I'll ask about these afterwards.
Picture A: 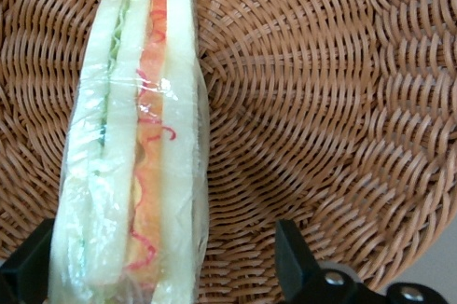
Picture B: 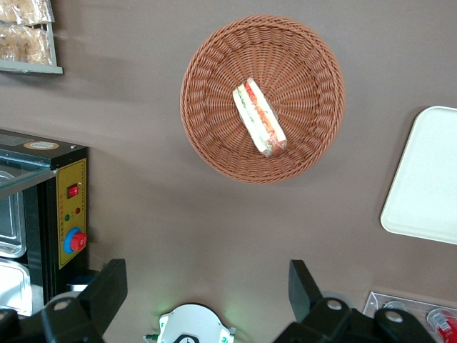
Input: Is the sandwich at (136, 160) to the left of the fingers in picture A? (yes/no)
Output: yes
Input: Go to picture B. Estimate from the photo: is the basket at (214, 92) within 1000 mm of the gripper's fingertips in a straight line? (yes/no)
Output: yes
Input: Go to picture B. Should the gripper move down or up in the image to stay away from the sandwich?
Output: down
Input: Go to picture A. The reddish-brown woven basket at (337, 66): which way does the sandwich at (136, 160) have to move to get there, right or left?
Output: right
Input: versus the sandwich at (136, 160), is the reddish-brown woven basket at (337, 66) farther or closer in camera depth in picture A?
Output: farther
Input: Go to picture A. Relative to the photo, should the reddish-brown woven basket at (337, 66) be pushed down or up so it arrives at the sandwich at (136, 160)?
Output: down
